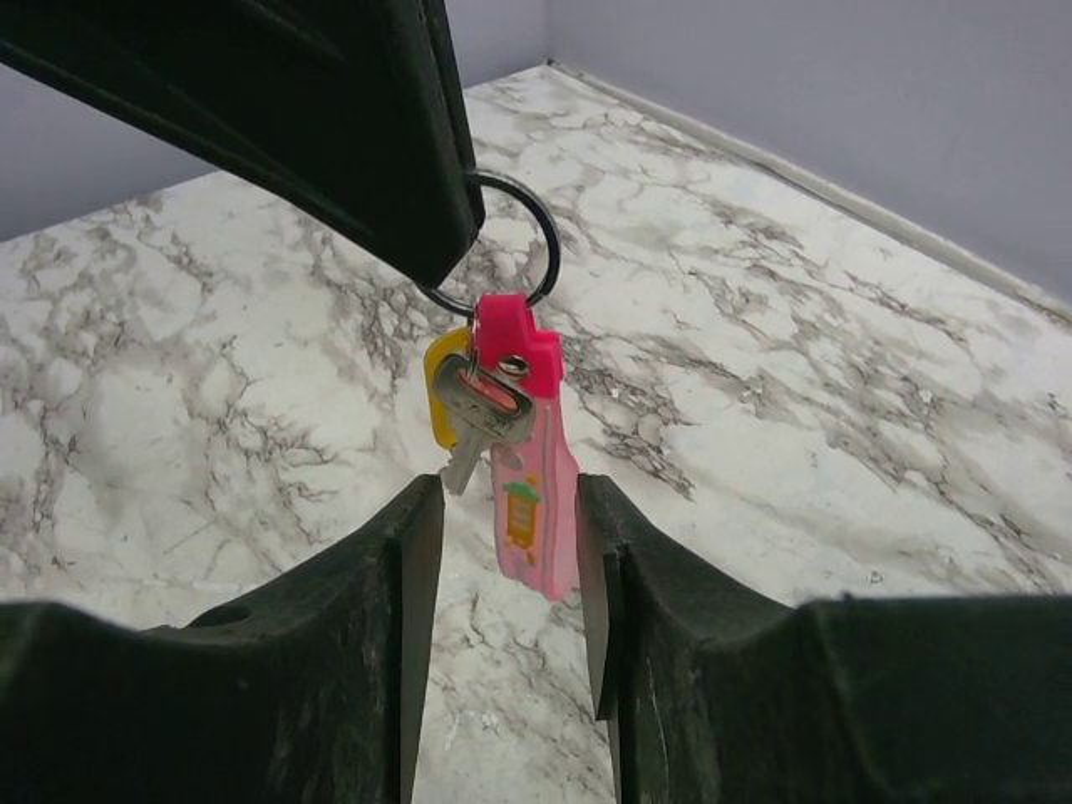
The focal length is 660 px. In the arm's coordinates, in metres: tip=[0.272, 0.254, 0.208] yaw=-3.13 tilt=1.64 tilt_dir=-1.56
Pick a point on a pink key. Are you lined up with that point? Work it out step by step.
Pink key: at (533, 476)
Where the gripper would land if lowered straight down: (521, 750)
Gap right in the picture ≈ 0.006 m
Gap up in the picture ≈ 0.010 m
Picture right, in the arm's axes = (cos(yaw), sin(yaw)) = (cos(-3.13), sin(-3.13)) = (-1.000, -0.012)
Picture up, in the arm's axes = (-sin(yaw), cos(yaw)) = (0.012, -1.000)
Move = gap right · picture right + gap up · picture up = 0.006 · (-1.000, -0.012) + 0.010 · (0.012, -1.000) = (-0.006, -0.010) m
Target = tip + move = (0.272, 0.254) + (-0.006, -0.010) = (0.266, 0.244) m
Distance to move = √((-0.006)² + (-0.010)²) = 0.012 m
Lined up (within 0.02 m)? 0.012 < 0.02, so yes
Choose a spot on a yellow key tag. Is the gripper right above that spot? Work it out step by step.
Yellow key tag: at (459, 342)
Where the gripper would land if lowered straight down: (521, 750)
Gap right in the picture ≈ -0.010 m
Gap up in the picture ≈ 0.019 m
Picture right, in the arm's axes = (cos(yaw), sin(yaw)) = (cos(-3.13), sin(-3.13)) = (-1.000, -0.012)
Picture up, in the arm's axes = (-sin(yaw), cos(yaw)) = (0.012, -1.000)
Move = gap right · picture right + gap up · picture up = -0.010 · (-1.000, -0.012) + 0.019 · (0.012, -1.000) = (0.010, -0.019) m
Target = tip + move = (0.272, 0.254) + (0.010, -0.019) = (0.282, 0.235) m
Distance to move = √(0.010² + (-0.019)²) = 0.021 m
Lined up (within 0.02 m)? 0.021 ≥ 0.02, so no
